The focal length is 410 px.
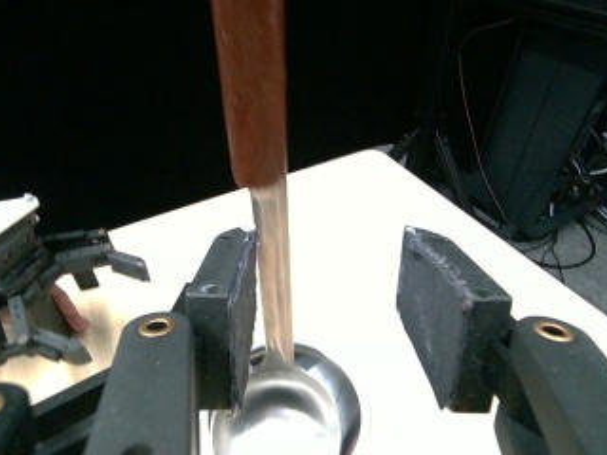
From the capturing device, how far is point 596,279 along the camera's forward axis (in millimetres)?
1291

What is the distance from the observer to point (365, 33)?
41.73 inches

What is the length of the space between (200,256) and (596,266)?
53.03 inches

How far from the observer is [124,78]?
758mm

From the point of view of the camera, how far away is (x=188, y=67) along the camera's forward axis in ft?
2.669

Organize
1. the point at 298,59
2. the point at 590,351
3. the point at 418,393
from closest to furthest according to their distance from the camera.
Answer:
the point at 590,351, the point at 418,393, the point at 298,59

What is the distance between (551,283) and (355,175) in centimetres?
28.2

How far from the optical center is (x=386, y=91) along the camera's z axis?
1220 mm

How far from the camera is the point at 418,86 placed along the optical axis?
127.7 centimetres

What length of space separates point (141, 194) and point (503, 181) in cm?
106.6

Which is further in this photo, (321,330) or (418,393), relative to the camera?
(321,330)

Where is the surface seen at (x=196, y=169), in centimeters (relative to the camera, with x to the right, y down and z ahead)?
(-25.3, -13.7, 96.4)

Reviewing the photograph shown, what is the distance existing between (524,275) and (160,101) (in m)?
0.712

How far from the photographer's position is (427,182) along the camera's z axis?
1.463m

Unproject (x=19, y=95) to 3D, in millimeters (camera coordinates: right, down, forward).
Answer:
(-485, -226, 681)

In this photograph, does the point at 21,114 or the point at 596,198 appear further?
the point at 596,198

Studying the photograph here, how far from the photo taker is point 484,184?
136.9 cm
